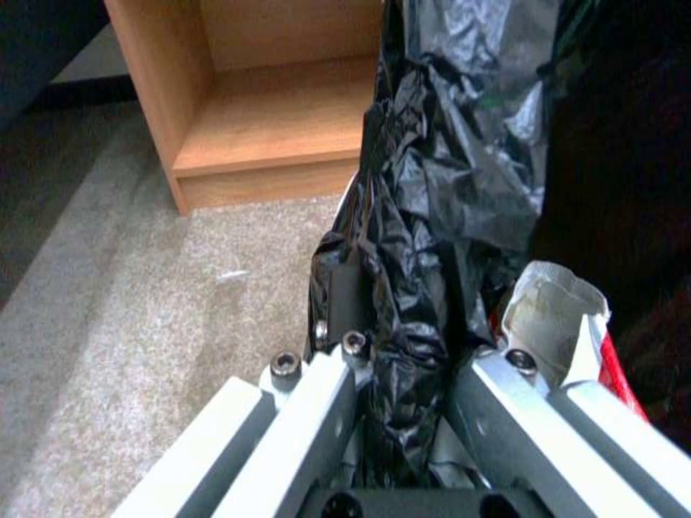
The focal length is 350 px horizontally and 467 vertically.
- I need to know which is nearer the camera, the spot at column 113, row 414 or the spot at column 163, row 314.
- Looking at the spot at column 113, row 414 and the spot at column 163, row 314, the camera sits closer to the spot at column 113, row 414.
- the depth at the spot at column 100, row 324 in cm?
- The spot at column 100, row 324 sits 49.3 centimeters from the camera.
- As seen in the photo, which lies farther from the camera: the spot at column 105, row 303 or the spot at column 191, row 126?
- For the spot at column 105, row 303 versus the spot at column 191, row 126, the deeper object is the spot at column 191, row 126.
